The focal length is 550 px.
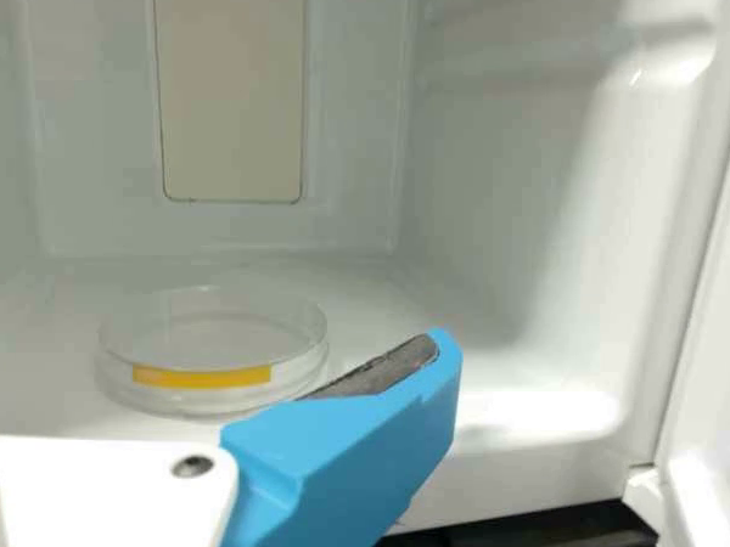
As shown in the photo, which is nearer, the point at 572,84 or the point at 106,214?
the point at 572,84

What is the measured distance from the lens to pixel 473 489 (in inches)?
7.77

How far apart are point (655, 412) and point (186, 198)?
1.097 ft

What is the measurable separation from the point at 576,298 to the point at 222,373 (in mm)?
149

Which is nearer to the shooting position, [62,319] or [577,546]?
[577,546]

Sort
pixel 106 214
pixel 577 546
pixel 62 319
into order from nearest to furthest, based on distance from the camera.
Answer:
pixel 577 546 → pixel 62 319 → pixel 106 214

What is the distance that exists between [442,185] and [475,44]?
0.293 ft

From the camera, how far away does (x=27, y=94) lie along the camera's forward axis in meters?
0.37

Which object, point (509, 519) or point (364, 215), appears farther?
point (364, 215)

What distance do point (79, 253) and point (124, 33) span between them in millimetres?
159

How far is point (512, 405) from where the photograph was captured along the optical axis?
0.721 feet

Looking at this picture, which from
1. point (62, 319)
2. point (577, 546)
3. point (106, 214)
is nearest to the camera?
point (577, 546)

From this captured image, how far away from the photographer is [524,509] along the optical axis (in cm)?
20.6

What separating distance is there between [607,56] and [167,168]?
0.30 meters

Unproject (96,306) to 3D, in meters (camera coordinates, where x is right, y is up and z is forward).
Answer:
(-0.152, -0.019, 0.312)

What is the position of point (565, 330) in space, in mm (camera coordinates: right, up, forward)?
(88, -25, 242)

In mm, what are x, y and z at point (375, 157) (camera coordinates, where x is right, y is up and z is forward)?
(8, 90, 424)

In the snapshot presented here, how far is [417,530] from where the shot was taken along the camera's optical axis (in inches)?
7.91

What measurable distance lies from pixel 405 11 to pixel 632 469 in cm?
33.1

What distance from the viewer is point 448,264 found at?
1.196 feet

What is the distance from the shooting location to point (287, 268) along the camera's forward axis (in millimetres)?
399

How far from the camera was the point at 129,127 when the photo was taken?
388mm

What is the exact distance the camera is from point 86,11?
14.27 inches
